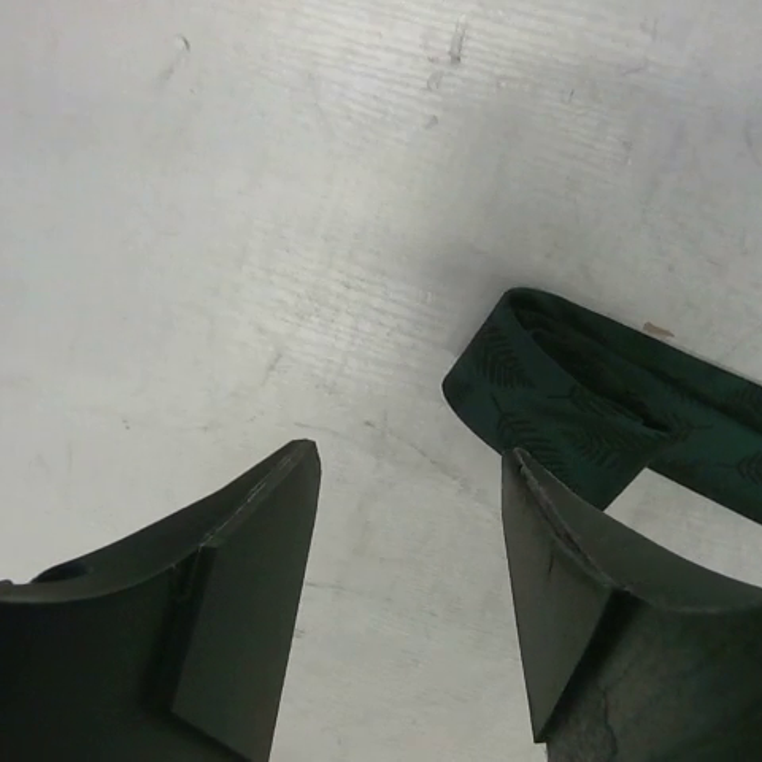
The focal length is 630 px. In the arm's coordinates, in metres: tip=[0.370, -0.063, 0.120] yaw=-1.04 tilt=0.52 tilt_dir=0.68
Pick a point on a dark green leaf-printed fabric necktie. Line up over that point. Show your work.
Dark green leaf-printed fabric necktie: pixel (556, 381)
Spot straight below the gripper: (443, 331)
Error right in the picture ≈ 0.040 m
Error up in the picture ≈ -0.001 m
Picture right, in the arm's axes = (cos(yaw), sin(yaw)) = (cos(-1.04), sin(-1.04)) = (0.506, -0.862)
Picture up, in the arm's axes = (-sin(yaw), cos(yaw)) = (0.862, 0.506)
Move = error right × picture right + error up × picture up = 0.040 × (0.506, -0.862) + (-0.001) × (0.862, 0.506) = (0.019, -0.035) m
New position = tip + move = (0.370, -0.063) + (0.019, -0.035) = (0.389, -0.098) m
Length of the move = √(0.019² + (-0.035)²) = 0.040 m
Lined up to begin with (within 0.02 m)? 0.040 ≥ 0.02, so no
